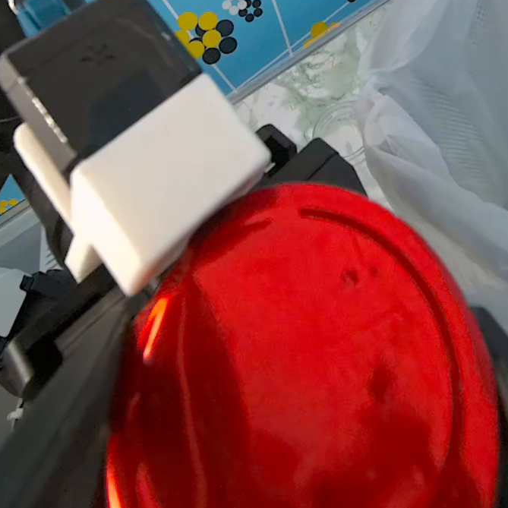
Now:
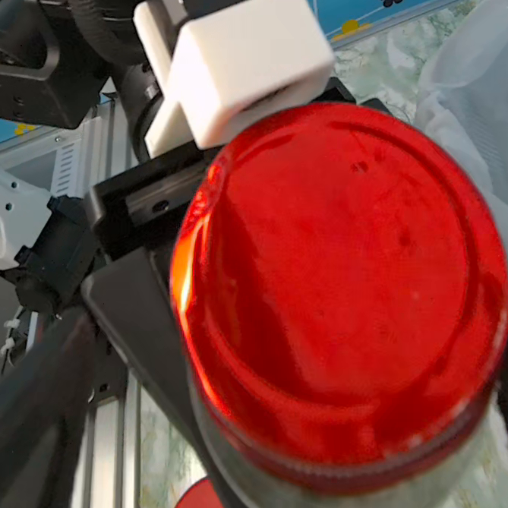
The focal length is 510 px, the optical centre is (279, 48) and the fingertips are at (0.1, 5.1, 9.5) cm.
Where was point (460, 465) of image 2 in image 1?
out of view
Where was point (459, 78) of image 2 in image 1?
[399, 58]
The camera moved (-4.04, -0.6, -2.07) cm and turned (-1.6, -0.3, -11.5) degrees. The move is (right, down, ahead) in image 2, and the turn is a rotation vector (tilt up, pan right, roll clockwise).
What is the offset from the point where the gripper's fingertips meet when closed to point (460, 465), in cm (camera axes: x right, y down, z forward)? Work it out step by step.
In image 1: out of view, so can't triangulate
Depth by eye ≈ 7.7 cm
Right of the camera ≈ 2.7 cm
Down from the camera ≈ 5.9 cm
From the fingertips = (right, down, depth) − fingertips = (2.7, 5.9, 7.7) − (0.1, 5.1, 9.5) = (2.6, 0.8, -1.8) cm
If I closed now, would that point be between the fingertips? maybe
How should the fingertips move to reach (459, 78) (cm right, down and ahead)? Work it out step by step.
In image 1: (399, 58)
Lens distortion: small
Without the rotation = (399, 58) rotated by (1.6, 0.3, 11.5) degrees = (399, 68)
Parallax in x = 399 − 459 = -60 px
Pixels from centre = 399 − 279 = 120 px
Depth = (focal length × move right − pixels from centre × move ahead) ÷ parallax = (510 × (-4.04) − 120 × (-2.07)) ÷ (-60) = (-2060.4 − (-248.4)) ÷ (-60) = -1812 ÷ (-60) = 30.2 cm
Right of the camera = (x − centre x) × depth ÷ focal length = (459 − 279) × 30.2 ÷ 510 = 10.7 cm
Down from the camera = (y − centre y) × depth ÷ focal length = (78 − 48) × 30.2 ÷ 510 = 1.8 cm
From the fingertips = (right, down, depth) − fingertips = (10.7, 1.8, 30.2) − (0.1, 5.1, 9.5) = (10.6, -3.3, 20.7) cm
If I closed now, would that point be between the fingertips? no
